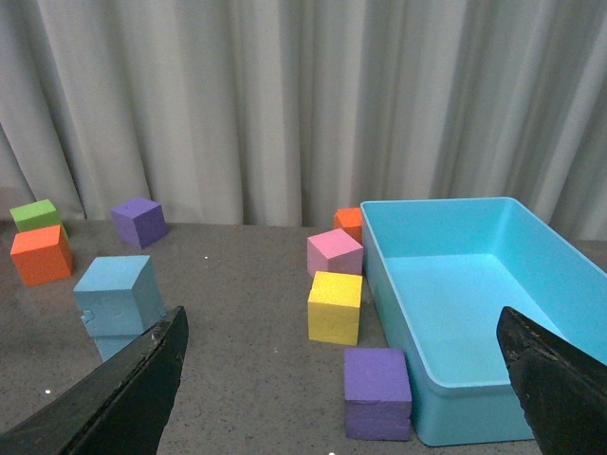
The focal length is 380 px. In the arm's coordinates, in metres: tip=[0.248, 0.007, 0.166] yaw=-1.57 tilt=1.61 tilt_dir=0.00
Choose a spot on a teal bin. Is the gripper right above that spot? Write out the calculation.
Teal bin: at (447, 417)
Spot straight below the gripper: below the picture
Error right in the picture ≈ 0.106 m
Error up in the picture ≈ 0.129 m
Picture right, in the arm's axes = (cos(yaw), sin(yaw)) = (cos(-1.57), sin(-1.57)) = (0.001, -1.000)
Picture up, in the arm's axes = (-sin(yaw), cos(yaw)) = (1.000, 0.001)
Move = error right · picture right + error up · picture up = 0.106 · (0.001, -1.000) + 0.129 · (1.000, 0.001) = (0.129, -0.106) m
New position = tip + move = (0.248, 0.007) + (0.129, -0.106) = (0.377, -0.099) m
Distance to move = √(0.129² + (-0.106)²) = 0.167 m
Lined up (within 0.02 m)? 0.167 ≥ 0.02, so no
